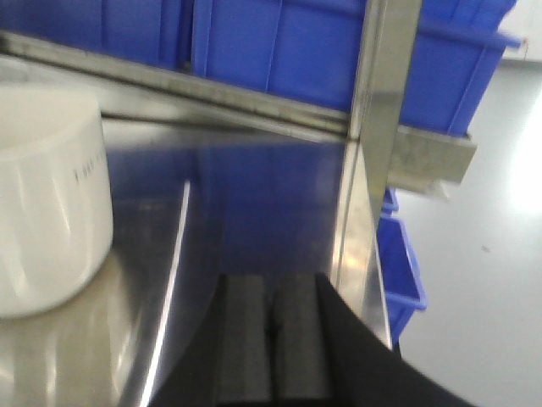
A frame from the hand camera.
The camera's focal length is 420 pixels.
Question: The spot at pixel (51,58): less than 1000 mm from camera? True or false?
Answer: True.

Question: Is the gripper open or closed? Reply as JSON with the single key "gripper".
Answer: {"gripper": "closed"}

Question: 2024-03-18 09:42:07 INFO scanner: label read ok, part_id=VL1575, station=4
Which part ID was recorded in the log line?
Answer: VL1575

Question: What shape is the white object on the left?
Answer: It is rounded, roughly like a cylinder.

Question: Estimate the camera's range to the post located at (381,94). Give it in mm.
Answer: About 539 mm.

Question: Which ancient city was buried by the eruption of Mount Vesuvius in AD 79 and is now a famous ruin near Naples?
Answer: The city was Pompeii.

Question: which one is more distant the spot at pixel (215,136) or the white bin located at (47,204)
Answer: The spot at pixel (215,136).

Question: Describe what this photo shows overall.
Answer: A dark gripper reaches in from the bottom of the view over a shiny, reflective surface. A smooth white object stands at the left, and a metal post rises on the right. Blue bins or containers can be seen in the background, with a pale floor to the right.

